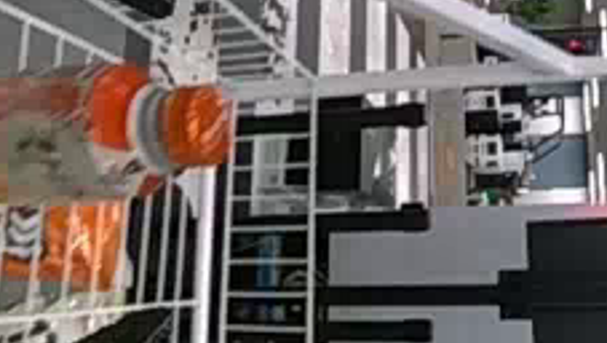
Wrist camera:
**How far does the camera sit from the orange-capped bottle @ 38,135 (cm)?**
Estimated at 27 centimetres.

**How far does the camera sit from the spot at pixel 405,213 (cm)?**
Estimated at 162 centimetres.

**How far does the camera sit from the spot at pixel 509,338 (cm)?**
Estimated at 189 centimetres.

**How far does the camera sit from the spot at pixel 520,12 (cm)?**
Estimated at 773 centimetres.

